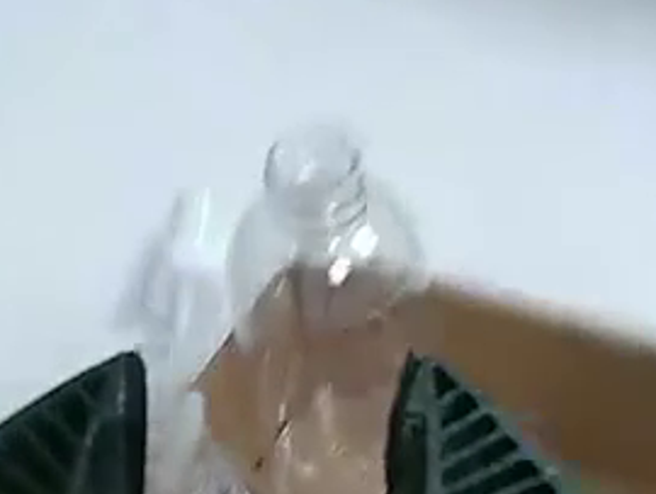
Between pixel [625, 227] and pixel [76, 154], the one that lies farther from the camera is pixel [76, 154].
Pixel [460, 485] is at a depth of 11.3 centimetres.
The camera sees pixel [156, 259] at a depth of 38.7 centimetres.
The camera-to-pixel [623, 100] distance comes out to 41.9 centimetres.
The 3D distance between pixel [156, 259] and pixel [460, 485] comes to 28.4 centimetres.
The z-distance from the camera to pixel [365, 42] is 46.8 centimetres.
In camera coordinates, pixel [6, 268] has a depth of 39.2 centimetres.
